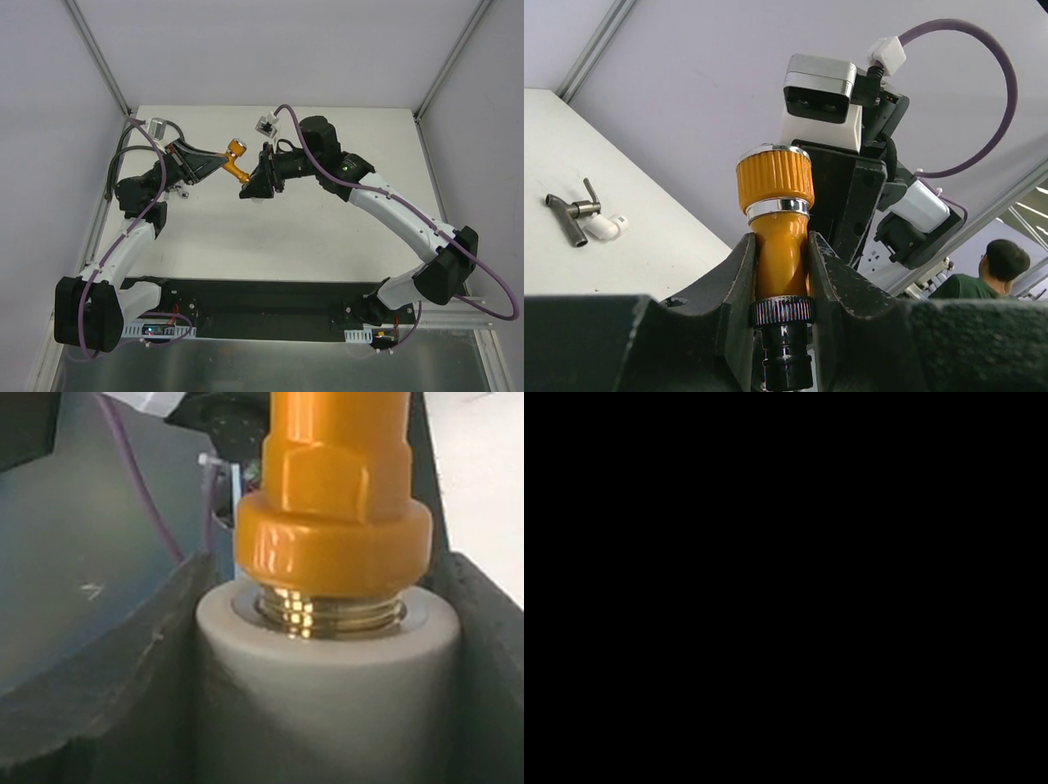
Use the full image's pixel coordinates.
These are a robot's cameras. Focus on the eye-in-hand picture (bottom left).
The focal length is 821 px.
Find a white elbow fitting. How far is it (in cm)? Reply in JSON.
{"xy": [319, 747], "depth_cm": 10.2}
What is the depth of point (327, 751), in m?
0.10
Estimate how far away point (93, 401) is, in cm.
75.6
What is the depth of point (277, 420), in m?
0.11
